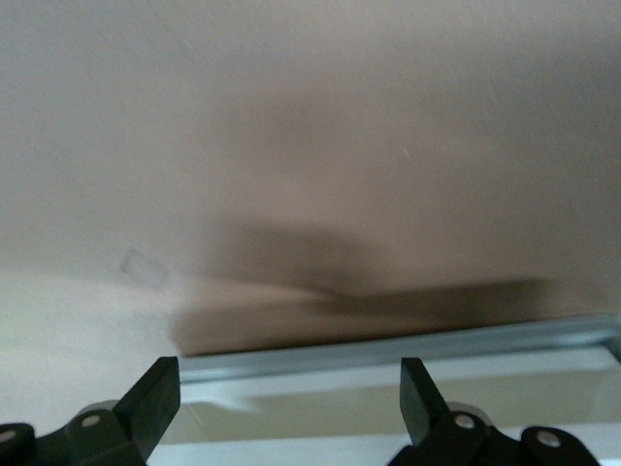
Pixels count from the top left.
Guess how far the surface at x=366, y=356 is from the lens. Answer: 0.216 m
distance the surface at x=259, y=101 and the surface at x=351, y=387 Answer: 0.157 m
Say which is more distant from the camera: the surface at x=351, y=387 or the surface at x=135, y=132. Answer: The surface at x=351, y=387
